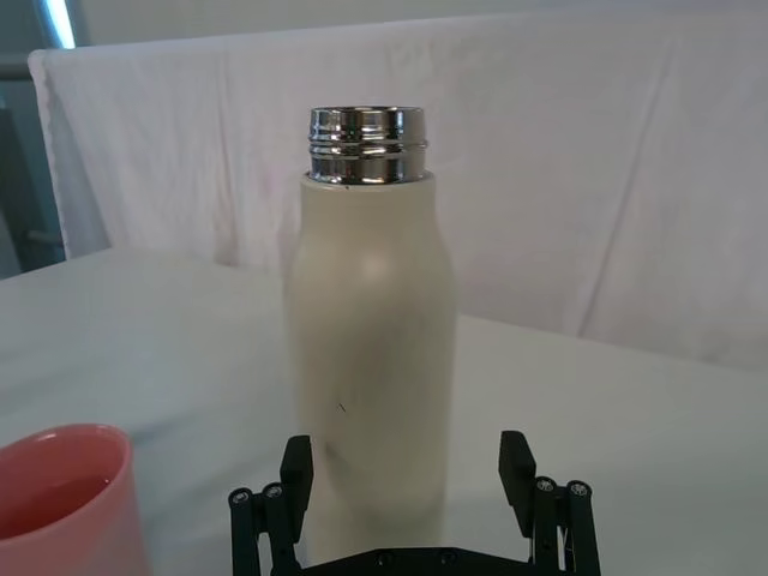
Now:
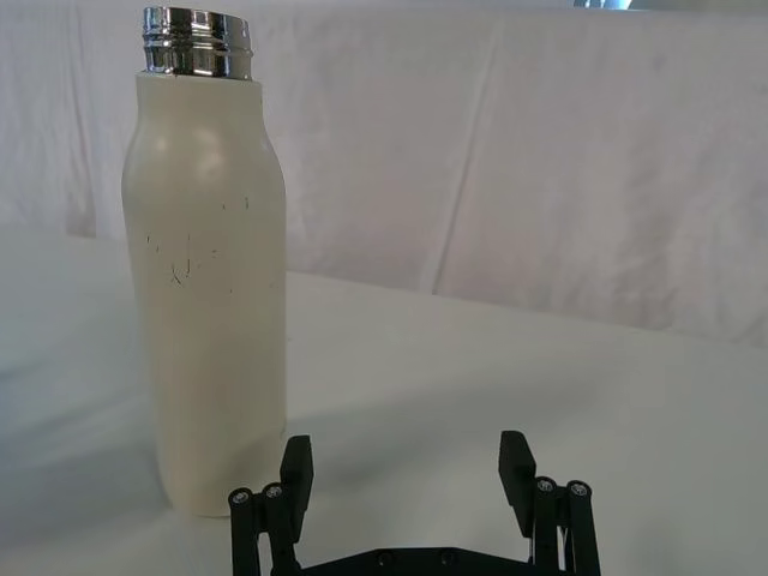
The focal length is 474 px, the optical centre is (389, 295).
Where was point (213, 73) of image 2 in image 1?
[384, 180]
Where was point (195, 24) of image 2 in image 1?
[366, 128]
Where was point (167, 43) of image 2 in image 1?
[336, 150]
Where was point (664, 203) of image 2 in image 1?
out of view
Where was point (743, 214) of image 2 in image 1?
out of view
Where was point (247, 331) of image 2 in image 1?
[410, 452]
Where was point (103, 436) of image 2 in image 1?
hidden
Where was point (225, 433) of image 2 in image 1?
hidden
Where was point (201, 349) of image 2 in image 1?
[360, 471]
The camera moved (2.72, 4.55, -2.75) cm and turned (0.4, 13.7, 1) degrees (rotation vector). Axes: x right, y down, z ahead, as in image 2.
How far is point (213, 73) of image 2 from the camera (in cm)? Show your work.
Match in image 1: (384, 180)
Lens distortion: small
Without the rotation = (384, 180) rotated by (-0.4, -13.7, -1) degrees = (266, 181)
Shift in y = 181 - 73 = 108 px
Pixels from centre = 181 - 295 = -114 px
Depth = (focal length * move down - pixels from centre * move ahead) / shift = (474 * 4.55 - (-114) * (-2.75)) / 108 = (2156.7 - 313.5) / 108 = 1843.2 / 108 = 17.1 cm
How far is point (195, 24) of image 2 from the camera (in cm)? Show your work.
Match in image 1: (366, 128)
Lens distortion: small
Without the rotation = (366, 128) rotated by (-0.4, -13.7, -1) degrees = (246, 126)
Shift in y = 126 - 24 = 102 px
Pixels from centre = 126 - 295 = -169 px
Depth = (focal length * move down - pixels from centre * move ahead) / shift = (474 * 4.55 - (-169) * (-2.75)) / 102 = (2156.7 - 464.75) / 102 = 1691.95 / 102 = 16.6 cm
